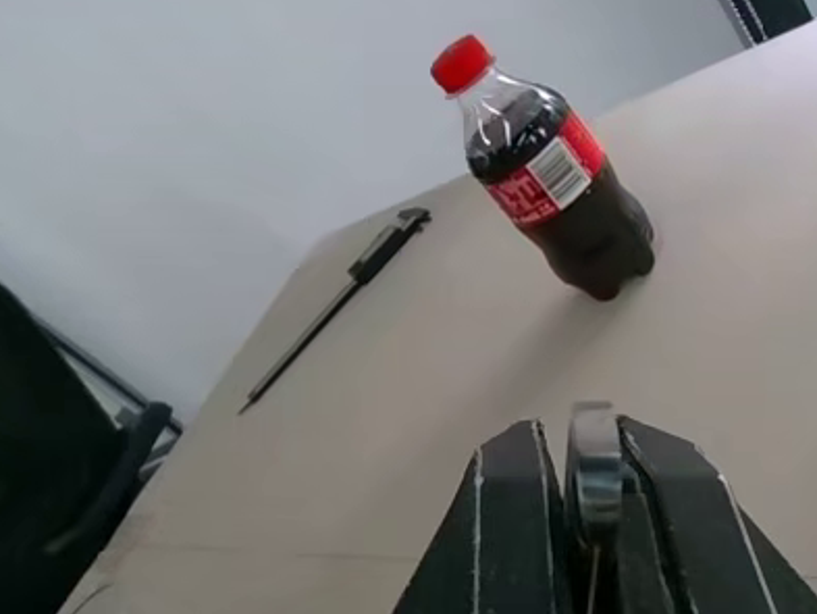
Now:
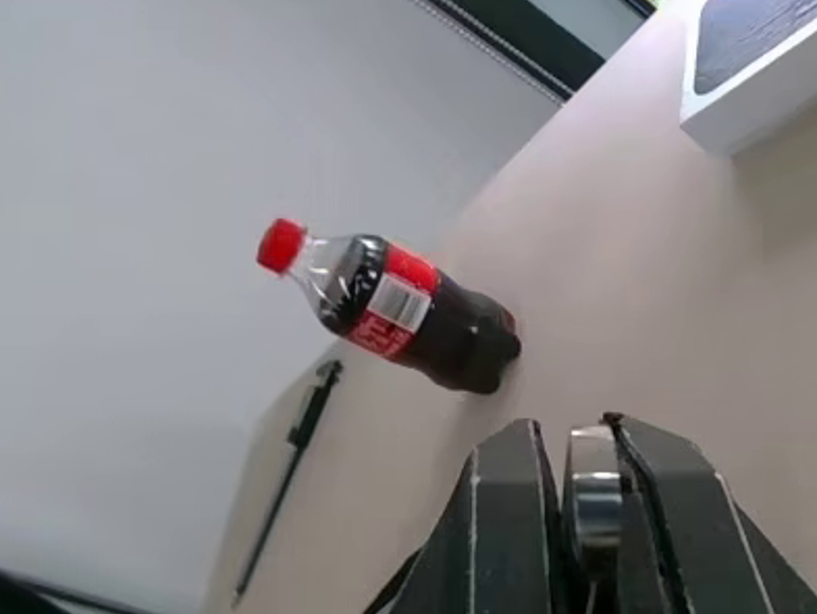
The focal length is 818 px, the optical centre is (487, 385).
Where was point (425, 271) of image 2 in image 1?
[593, 150]
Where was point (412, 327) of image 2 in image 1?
[561, 203]
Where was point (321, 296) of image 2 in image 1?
[480, 134]
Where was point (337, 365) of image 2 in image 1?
[426, 215]
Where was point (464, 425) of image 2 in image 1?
[561, 325]
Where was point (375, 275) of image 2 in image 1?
[545, 134]
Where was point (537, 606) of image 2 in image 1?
on the gripper
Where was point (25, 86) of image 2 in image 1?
out of view
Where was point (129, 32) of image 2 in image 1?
out of view
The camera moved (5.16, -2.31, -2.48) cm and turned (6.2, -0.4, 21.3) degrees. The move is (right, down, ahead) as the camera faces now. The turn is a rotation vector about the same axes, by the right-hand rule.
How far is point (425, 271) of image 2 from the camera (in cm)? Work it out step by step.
In image 1: (593, 150)
Lens distortion: small
Corrected for the turn = (593, 150) rotated by (-6.2, 0.4, -21.3) degrees = (522, 219)
Shift in x = 522 - 425 = 97 px
Pixels from centre = 522 - 487 = 35 px
Depth = (focal length * move right - pixels from centre * move ahead) / shift = (818 * 5.16 - 35 * (-2.48)) / 97 = (4220.88 - (-86.8)) / 97 = 4307.68 / 97 = 44.4 cm
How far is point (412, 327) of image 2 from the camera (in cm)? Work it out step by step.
In image 1: (561, 203)
Lens distortion: small
Corrected for the turn = (561, 203) rotated by (-6.2, 0.4, -21.3) degrees = (511, 277)
Shift in x = 511 - 412 = 99 px
Pixels from centre = 511 - 487 = 24 px
Depth = (focal length * move right - pixels from centre * move ahead) / shift = (818 * 5.16 - 24 * (-2.48)) / 99 = (4220.88 - (-59.52)) / 99 = 4280.4 / 99 = 43.2 cm
